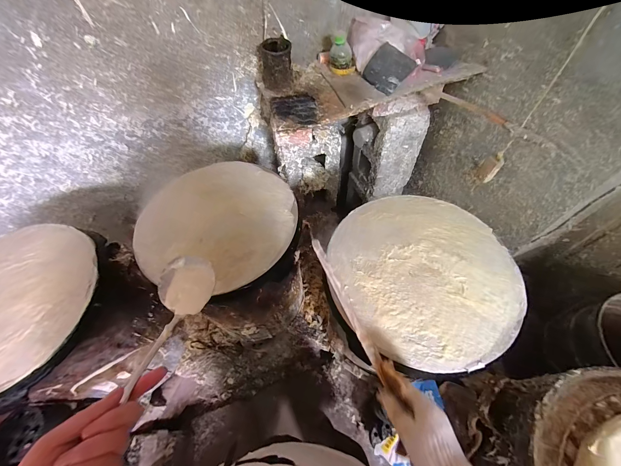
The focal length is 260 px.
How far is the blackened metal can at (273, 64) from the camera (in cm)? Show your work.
Opposite edges: (274, 37), (276, 92)
Physical span ≈ 15.7 cm
Span in the image = √((276 - 274)² + (92 - 37)²) = 55 px
Depth = focal length × physical span / span in the image = 260 × 15.7 / 55 = 74.2 cm
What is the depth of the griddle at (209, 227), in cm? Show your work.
Opposite edges: (133, 230), (296, 230)
Physical span ≈ 38.7 cm
Span in the image = 296 - 133 = 163 px
Depth = focal length × physical span / span in the image = 260 × 38.7 / 163 = 61.7 cm
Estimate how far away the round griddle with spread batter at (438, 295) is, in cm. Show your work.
Opposite edges: (337, 279), (523, 279)
Physical span ≈ 38.6 cm
Span in the image = 523 - 337 = 186 px
Depth = focal length × physical span / span in the image = 260 × 38.6 / 186 = 54.0 cm
